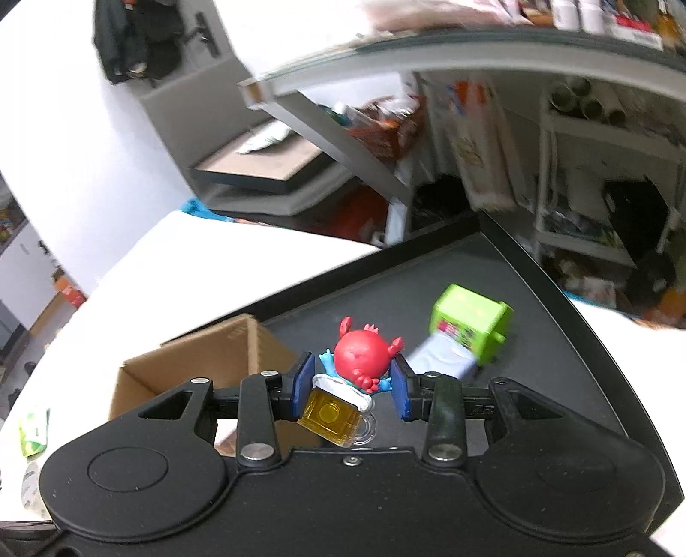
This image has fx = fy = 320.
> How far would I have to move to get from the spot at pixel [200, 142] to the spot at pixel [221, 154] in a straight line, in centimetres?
About 8.7 centimetres.
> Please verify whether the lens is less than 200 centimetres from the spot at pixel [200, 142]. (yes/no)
Yes.
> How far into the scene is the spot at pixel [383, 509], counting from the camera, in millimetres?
About 42 millimetres.
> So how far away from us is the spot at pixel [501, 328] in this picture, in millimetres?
About 216 millimetres.
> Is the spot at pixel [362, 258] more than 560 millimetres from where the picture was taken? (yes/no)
No.
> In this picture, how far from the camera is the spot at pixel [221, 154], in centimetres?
About 73.7 centimetres.
